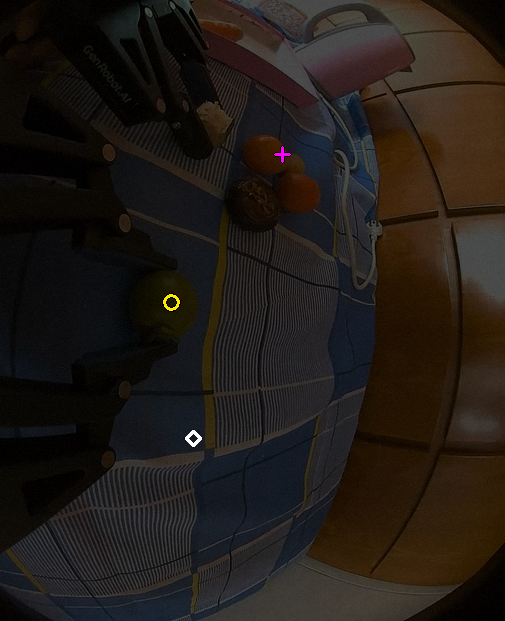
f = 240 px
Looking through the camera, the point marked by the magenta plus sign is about 15 cm away.
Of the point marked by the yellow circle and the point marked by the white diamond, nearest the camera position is the point marked by the yellow circle.
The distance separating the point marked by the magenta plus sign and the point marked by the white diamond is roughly 21 cm.
